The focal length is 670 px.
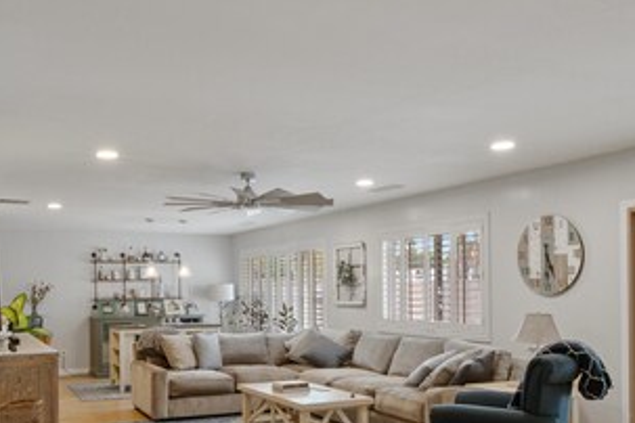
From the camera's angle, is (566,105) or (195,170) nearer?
(566,105)

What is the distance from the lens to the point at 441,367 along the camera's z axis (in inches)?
234

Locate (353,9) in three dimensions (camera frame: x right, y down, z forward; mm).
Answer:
(120, -754, 2661)

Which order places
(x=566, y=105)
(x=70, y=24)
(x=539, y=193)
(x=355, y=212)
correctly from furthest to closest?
(x=355, y=212), (x=539, y=193), (x=566, y=105), (x=70, y=24)

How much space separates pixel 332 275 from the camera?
30.0 feet

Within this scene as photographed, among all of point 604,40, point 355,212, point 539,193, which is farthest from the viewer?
point 355,212

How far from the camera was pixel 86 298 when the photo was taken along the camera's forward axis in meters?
10.7

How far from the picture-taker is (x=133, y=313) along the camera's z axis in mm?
10829

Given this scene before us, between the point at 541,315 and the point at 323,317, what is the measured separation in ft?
14.1

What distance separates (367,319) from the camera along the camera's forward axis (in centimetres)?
843

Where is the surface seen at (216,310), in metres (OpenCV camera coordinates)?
(-1.84, 1.81, 11.94)

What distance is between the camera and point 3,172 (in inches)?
218

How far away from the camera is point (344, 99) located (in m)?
3.88

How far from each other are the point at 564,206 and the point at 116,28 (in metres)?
4.38

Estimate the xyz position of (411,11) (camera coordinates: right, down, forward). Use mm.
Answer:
(343, -751, 2711)

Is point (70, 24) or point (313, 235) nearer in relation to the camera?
point (70, 24)

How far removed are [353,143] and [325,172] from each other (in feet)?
4.00

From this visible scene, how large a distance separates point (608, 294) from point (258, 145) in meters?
2.98

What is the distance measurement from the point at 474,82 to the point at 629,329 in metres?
2.81

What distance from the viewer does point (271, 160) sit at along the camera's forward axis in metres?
5.55

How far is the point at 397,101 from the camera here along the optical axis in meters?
3.95

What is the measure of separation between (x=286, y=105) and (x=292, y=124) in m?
0.44

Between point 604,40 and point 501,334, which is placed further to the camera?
point 501,334
